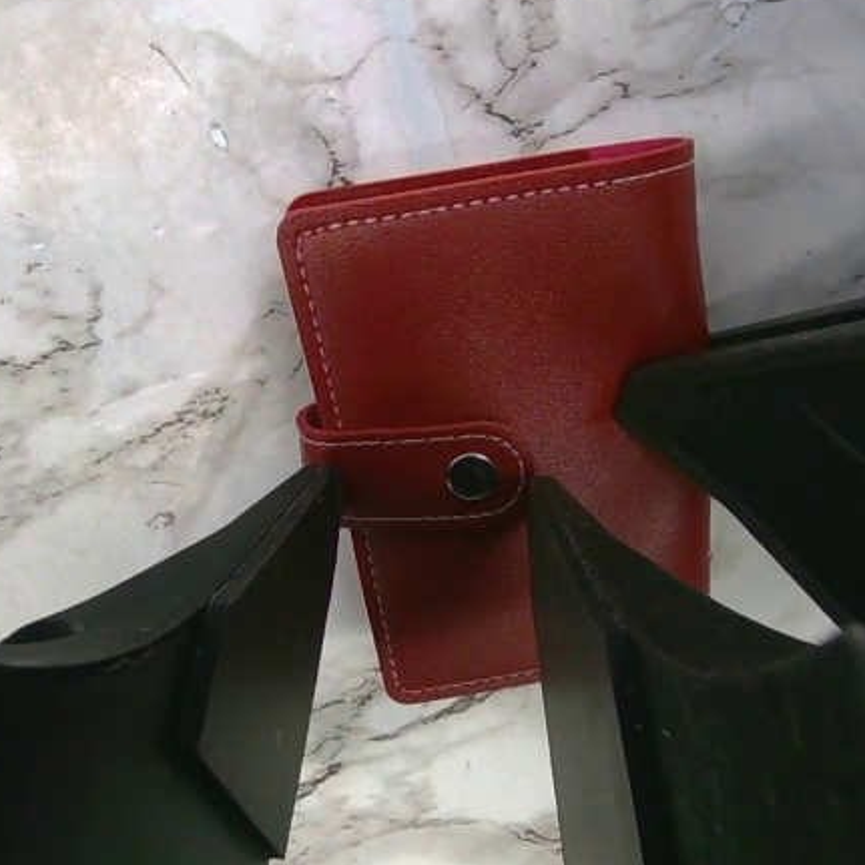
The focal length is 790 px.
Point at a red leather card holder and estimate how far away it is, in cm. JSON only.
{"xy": [494, 318], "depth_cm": 13.9}
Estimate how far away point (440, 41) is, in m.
0.141
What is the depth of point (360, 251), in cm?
13.4
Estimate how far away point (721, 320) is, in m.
0.165
